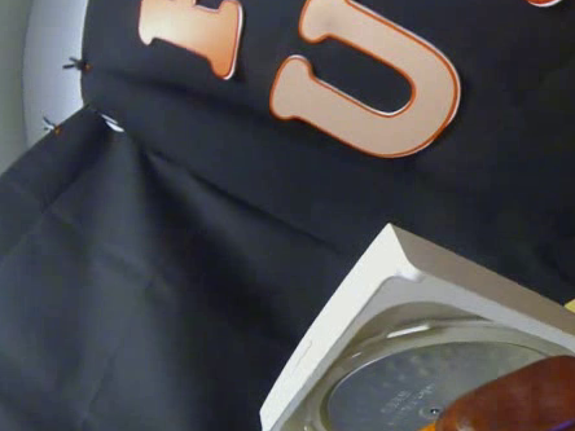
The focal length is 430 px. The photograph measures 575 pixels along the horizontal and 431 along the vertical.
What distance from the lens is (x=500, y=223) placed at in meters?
0.614

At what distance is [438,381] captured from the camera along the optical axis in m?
0.221

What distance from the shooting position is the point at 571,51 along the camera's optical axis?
1.252ft

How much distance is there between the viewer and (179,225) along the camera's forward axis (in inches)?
39.07

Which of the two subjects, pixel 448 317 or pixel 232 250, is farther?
pixel 232 250

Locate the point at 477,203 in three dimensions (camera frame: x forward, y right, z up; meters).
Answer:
(0.615, 0.302, 0.023)

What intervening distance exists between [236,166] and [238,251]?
0.238 metres

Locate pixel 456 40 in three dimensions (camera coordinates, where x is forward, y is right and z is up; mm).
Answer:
(460, 193, 259)

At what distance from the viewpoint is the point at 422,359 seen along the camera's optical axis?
21.5 centimetres

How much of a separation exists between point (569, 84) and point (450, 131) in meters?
0.190

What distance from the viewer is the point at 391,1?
472mm

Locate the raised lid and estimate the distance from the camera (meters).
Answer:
(425, 366), 0.217 meters

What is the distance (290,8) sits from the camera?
55.7cm

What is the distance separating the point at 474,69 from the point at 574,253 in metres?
0.401

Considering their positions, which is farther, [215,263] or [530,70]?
[215,263]

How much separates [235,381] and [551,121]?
81.6 centimetres

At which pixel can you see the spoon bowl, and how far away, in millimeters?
(522, 418), 66 millimeters

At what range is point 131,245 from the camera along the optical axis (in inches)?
37.07

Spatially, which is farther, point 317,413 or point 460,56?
point 460,56
